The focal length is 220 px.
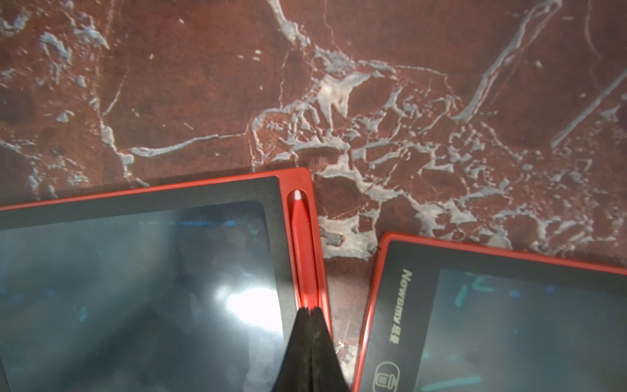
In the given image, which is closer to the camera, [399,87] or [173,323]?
[399,87]

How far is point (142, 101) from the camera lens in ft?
0.354

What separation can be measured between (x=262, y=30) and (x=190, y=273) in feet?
0.384

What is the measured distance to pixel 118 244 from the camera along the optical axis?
0.115m

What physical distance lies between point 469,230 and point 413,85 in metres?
0.069

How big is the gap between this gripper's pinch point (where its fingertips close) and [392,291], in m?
0.043

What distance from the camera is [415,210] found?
106 mm

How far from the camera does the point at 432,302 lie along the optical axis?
107 millimetres

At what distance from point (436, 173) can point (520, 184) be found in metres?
0.038

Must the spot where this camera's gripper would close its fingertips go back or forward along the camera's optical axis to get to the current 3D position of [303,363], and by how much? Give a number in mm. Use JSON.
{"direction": "back", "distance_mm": 29}

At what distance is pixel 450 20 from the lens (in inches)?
3.71

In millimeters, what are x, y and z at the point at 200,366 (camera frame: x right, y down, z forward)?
(-60, 90, 122)

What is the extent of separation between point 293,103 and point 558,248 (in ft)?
0.458

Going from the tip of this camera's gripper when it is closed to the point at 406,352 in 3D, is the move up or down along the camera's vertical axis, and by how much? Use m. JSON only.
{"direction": "down", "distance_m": 0.024}

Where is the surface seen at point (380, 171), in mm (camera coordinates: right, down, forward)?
(34, -9, 105)

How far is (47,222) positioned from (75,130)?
4.9cm

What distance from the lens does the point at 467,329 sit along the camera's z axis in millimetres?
108

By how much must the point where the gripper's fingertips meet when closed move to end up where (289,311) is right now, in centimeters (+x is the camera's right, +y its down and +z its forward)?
(-1.0, 0.7, 1.9)

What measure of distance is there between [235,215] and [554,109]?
0.496ft

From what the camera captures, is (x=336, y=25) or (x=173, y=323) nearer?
(x=336, y=25)

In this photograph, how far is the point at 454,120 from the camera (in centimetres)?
9.9

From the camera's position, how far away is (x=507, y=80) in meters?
0.096

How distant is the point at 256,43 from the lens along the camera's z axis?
101 millimetres

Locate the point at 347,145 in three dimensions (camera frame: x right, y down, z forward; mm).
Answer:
(19, -21, 104)
